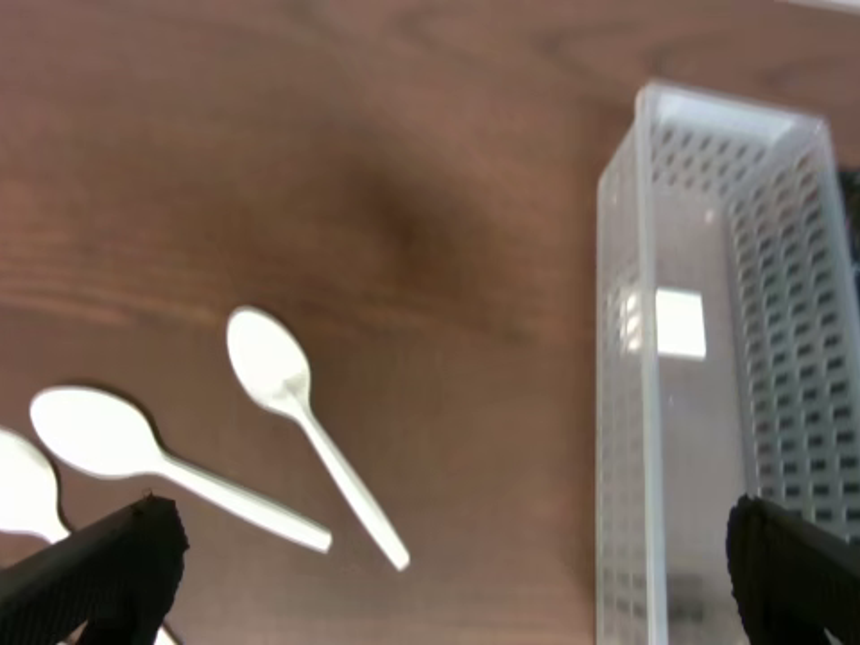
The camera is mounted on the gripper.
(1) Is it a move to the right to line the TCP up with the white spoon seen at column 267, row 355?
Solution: No.
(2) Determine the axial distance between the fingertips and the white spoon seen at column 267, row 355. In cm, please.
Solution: 22.5cm.
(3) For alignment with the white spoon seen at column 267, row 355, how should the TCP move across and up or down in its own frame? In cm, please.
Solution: Left 10.5cm, down 9.4cm.
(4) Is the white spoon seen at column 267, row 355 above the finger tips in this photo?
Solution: Yes.
